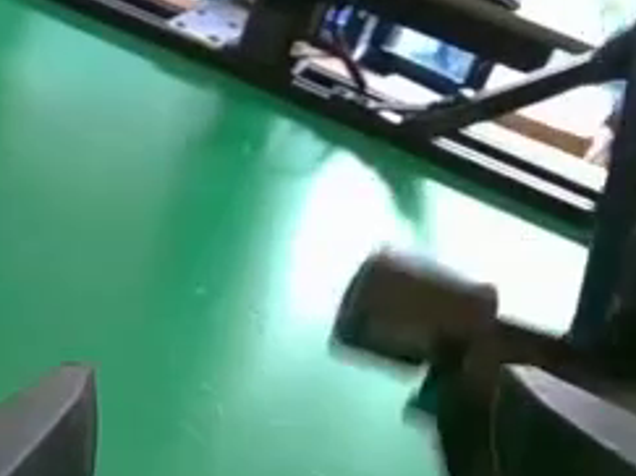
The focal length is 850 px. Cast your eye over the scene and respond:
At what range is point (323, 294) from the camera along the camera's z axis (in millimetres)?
489

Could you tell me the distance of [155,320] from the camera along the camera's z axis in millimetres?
406

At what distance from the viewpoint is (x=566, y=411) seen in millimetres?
94

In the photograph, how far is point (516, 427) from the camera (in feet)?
0.302

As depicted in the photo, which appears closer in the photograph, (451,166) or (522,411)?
(522,411)

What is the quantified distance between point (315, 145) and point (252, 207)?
0.143 m

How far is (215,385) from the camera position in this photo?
0.385 metres

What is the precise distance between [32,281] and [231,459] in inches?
5.18

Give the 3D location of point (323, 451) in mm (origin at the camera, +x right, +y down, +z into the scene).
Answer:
(1, 94, 376)

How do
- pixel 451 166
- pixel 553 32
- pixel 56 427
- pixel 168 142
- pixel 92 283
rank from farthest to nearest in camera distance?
pixel 553 32
pixel 451 166
pixel 168 142
pixel 92 283
pixel 56 427

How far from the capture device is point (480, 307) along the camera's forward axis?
21.2 cm

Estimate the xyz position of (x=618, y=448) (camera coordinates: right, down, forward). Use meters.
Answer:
(0.029, 0.021, 0.087)

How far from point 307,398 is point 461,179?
363 mm

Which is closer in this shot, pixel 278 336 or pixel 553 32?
pixel 278 336

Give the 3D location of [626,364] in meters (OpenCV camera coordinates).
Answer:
(0.070, 0.030, 0.207)

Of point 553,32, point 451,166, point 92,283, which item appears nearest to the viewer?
point 92,283

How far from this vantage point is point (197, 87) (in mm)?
679

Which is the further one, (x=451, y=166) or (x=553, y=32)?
(x=553, y=32)

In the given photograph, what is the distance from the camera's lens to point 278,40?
2.353 ft

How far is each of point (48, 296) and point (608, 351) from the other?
0.265m

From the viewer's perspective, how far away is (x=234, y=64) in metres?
0.725

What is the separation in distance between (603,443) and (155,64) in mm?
644

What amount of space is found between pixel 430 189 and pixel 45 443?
0.615 meters
